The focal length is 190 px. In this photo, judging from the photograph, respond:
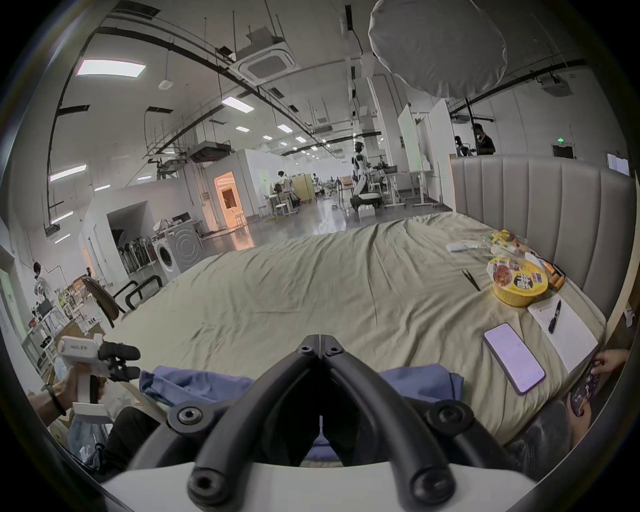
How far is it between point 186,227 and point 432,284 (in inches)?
122.86

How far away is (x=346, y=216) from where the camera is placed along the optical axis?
4083 mm

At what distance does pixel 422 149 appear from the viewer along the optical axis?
323.3cm

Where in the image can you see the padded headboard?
[540,209]

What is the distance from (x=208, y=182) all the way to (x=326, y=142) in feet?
17.000

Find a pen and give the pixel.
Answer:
(555,318)

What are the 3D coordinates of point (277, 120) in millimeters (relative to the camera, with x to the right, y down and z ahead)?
(-1684, -5401, 6171)

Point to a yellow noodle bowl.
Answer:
(517,283)

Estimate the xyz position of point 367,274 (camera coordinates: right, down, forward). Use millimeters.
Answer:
(157, 59, 613)

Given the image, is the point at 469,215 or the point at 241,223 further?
the point at 241,223

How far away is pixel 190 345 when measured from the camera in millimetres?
438

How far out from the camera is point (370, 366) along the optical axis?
1.006 ft

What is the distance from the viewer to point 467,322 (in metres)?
0.314

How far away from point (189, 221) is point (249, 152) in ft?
17.606

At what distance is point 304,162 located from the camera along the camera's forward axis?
689.8 centimetres

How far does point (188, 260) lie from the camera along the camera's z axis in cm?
243.9

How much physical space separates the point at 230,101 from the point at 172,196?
4847mm

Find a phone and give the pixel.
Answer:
(515, 359)

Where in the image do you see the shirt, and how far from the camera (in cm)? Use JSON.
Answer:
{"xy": [195, 381], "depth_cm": 29.3}

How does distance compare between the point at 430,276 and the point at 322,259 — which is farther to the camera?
the point at 322,259

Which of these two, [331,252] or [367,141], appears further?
[367,141]

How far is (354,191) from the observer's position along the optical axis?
406.1 centimetres
